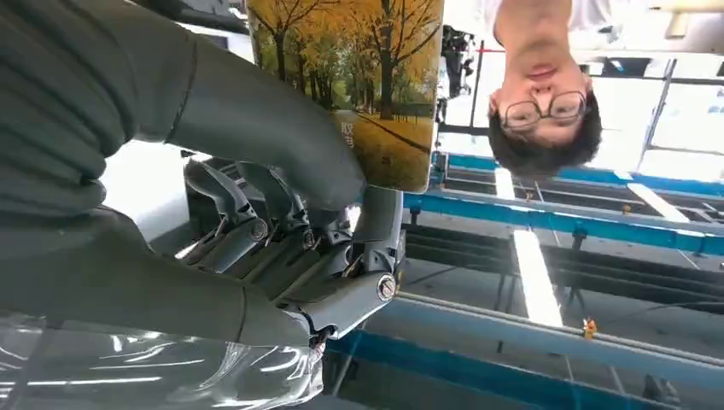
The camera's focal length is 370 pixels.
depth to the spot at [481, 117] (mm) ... 7692
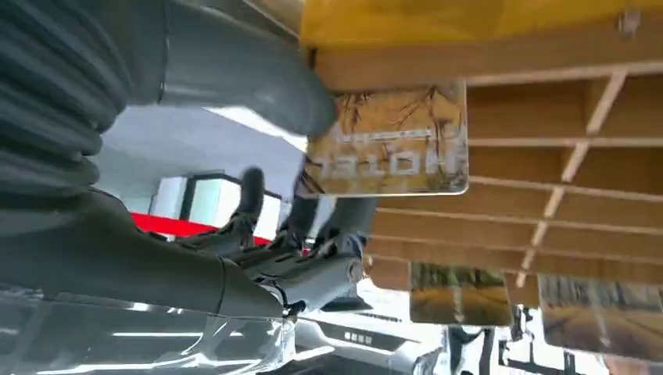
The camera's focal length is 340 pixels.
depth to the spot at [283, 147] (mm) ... 2562
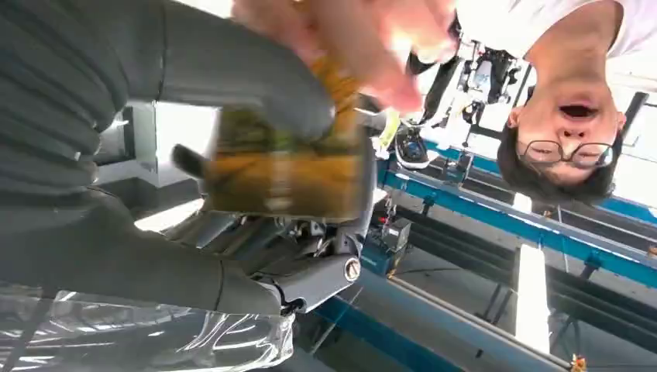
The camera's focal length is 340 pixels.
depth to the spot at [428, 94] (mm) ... 1682
